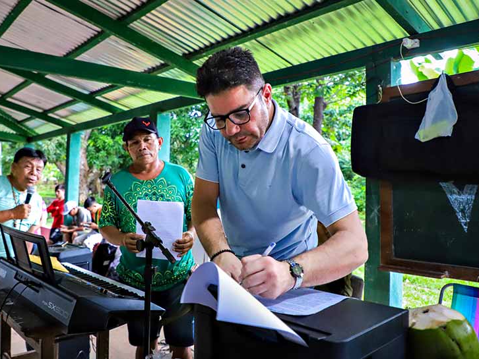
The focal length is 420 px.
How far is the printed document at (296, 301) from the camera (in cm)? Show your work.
Edges: (256, 297), (348, 297)
True size ≈ 20.6 cm
Apparent size = 348 − 256 = 92 px
Distance = focal length × true size / apparent size = 420 × 20.6 / 92 = 94.0 cm
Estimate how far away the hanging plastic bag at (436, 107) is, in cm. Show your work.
Edges: (445, 73), (422, 142)
True size ≈ 39.4 cm
Apparent size = √((445 − 422)² + (142 − 73)²) = 73 px
Distance = focal length × true size / apparent size = 420 × 39.4 / 73 = 226.7 cm
